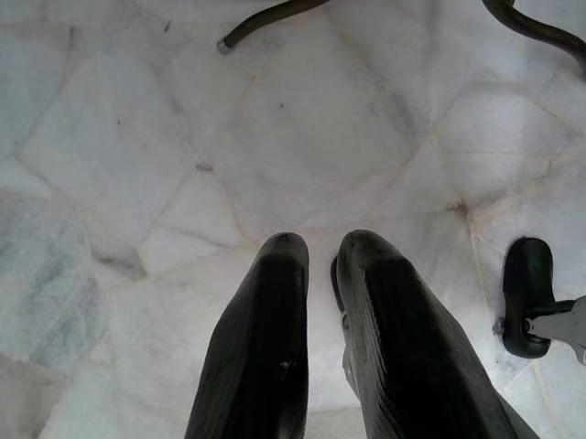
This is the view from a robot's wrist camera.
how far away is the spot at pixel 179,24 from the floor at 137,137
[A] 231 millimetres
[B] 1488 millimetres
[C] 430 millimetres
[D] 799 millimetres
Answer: [A] 231 millimetres
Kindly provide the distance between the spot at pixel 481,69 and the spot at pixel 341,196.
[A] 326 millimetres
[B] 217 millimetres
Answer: [A] 326 millimetres
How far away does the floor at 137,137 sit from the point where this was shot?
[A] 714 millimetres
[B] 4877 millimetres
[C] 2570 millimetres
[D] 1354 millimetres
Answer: [A] 714 millimetres
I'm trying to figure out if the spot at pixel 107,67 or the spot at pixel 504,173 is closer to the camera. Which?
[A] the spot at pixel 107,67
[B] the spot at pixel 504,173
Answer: [B] the spot at pixel 504,173
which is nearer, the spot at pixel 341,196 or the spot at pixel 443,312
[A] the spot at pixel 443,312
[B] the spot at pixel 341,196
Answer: [A] the spot at pixel 443,312
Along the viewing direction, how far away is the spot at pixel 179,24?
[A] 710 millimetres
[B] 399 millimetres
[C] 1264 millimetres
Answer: [A] 710 millimetres
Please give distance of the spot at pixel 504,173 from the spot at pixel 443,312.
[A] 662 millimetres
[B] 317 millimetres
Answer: [A] 662 millimetres
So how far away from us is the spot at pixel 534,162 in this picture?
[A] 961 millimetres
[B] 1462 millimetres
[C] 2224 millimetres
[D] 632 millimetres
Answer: [D] 632 millimetres
